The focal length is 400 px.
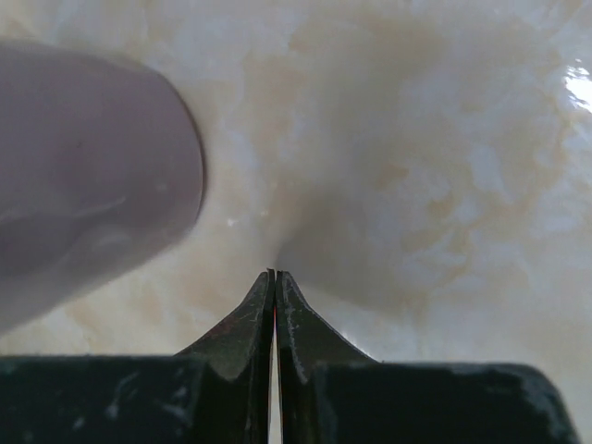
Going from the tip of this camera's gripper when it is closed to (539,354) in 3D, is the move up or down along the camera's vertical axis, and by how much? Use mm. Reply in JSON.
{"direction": "down", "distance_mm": 19}

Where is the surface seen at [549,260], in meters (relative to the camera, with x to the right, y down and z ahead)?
(0.073, 0.011, 0.116)

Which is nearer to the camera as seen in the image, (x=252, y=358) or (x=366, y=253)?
(x=252, y=358)

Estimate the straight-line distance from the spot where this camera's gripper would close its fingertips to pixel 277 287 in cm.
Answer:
2.4

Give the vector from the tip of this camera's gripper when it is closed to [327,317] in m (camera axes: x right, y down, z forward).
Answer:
(0.019, 0.015, 0.004)

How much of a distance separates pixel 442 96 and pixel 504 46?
2.0 centimetres

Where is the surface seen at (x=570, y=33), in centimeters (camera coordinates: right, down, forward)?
(7.0, -4.8, 10.2)

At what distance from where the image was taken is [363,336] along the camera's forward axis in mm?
148

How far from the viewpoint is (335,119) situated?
0.133m

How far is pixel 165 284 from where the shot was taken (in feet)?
0.611

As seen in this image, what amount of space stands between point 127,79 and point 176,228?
0.057 m

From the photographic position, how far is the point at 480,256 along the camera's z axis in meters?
0.124

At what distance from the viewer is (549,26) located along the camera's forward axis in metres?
0.104

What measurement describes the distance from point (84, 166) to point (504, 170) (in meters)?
0.120

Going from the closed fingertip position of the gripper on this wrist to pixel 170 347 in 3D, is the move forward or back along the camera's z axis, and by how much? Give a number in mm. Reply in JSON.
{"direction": "forward", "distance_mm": 46}

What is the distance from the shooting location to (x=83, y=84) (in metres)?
0.121

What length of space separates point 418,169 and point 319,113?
3.8 centimetres

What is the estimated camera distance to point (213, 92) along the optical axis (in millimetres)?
151

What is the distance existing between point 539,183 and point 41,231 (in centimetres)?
13.6

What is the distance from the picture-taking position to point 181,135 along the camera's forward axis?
0.490 ft

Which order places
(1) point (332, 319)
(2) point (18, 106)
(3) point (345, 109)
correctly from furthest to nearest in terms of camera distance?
(1) point (332, 319) → (3) point (345, 109) → (2) point (18, 106)

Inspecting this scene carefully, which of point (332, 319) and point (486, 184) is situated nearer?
point (486, 184)

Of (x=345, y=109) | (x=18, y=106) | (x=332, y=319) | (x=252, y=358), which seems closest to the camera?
(x=252, y=358)

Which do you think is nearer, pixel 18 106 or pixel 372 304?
pixel 18 106

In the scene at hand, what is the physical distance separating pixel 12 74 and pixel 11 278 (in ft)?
0.176

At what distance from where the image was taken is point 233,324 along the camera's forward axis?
9.3 cm

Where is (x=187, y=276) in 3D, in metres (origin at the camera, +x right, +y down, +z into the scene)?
(-0.049, 0.024, 0.179)
